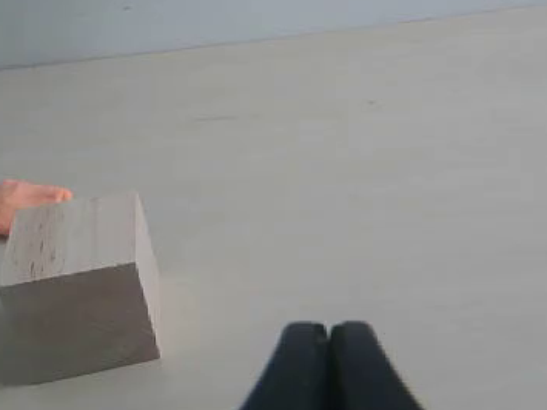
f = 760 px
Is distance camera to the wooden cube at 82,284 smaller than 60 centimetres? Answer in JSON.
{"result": true}

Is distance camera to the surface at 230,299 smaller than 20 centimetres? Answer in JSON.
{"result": false}

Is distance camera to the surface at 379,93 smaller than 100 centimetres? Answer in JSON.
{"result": true}

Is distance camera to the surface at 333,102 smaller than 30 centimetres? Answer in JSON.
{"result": false}

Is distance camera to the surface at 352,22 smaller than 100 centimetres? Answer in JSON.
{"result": true}

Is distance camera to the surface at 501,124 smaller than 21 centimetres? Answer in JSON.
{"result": false}

